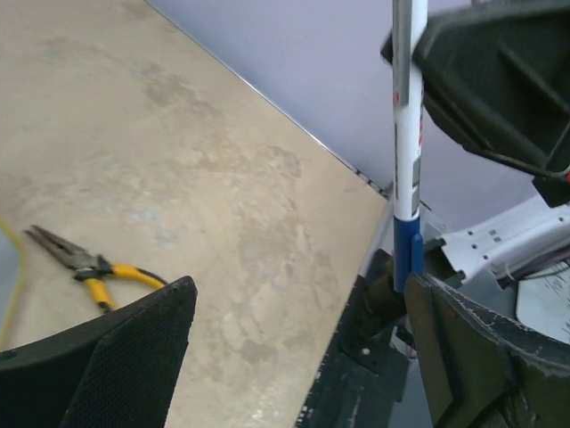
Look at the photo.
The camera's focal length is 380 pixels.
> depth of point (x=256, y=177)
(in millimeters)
593 millimeters.
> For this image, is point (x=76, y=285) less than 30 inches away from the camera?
Yes.
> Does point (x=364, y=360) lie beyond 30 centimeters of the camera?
Yes.
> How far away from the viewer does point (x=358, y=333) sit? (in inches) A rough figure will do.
20 inches.
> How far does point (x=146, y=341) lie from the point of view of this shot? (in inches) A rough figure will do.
4 inches.
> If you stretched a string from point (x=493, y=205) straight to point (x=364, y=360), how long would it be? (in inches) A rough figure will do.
16 inches.
